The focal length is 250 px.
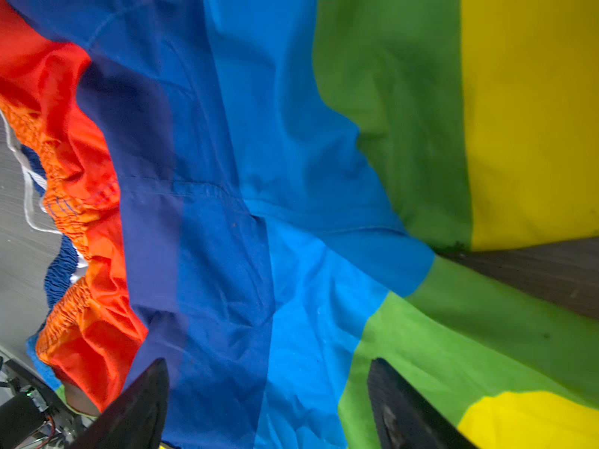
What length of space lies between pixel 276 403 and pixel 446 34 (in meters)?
0.220

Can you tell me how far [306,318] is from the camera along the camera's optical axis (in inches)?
6.06

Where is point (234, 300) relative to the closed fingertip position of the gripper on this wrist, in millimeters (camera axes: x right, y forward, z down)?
(-31, 60, -6)

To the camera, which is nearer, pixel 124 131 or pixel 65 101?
pixel 124 131

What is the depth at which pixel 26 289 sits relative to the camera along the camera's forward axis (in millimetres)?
321

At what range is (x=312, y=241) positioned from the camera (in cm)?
13.3

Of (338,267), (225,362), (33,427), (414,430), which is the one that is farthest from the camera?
(33,427)

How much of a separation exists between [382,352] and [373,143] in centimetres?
10.1

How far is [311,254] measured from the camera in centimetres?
13.8

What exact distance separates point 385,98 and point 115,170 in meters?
0.142

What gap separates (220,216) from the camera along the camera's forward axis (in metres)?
0.138

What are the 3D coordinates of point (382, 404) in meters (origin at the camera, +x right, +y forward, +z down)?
(0.027, 0.087, 0.056)

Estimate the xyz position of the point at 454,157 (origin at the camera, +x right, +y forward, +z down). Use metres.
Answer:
(0.068, 0.119, -0.028)

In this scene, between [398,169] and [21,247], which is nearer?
[398,169]

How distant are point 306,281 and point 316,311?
0.018 metres

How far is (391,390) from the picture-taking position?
80 millimetres

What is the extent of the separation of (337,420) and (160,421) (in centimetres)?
13.0

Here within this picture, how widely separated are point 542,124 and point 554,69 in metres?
0.017

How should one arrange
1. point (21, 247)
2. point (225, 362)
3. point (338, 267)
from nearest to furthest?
point (338, 267)
point (225, 362)
point (21, 247)

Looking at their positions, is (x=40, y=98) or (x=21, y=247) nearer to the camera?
(x=40, y=98)

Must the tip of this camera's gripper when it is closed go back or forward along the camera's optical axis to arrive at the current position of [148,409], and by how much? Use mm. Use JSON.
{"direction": "back", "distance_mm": 21}

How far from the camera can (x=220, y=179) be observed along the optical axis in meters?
0.130

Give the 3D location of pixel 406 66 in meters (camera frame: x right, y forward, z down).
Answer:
(0.044, 0.111, -0.062)

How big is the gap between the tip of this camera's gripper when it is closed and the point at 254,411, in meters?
0.123

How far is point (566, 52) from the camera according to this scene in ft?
0.321

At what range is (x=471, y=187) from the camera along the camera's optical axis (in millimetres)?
120

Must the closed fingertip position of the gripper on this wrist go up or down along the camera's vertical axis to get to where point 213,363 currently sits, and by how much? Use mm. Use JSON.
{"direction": "down", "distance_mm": 45}
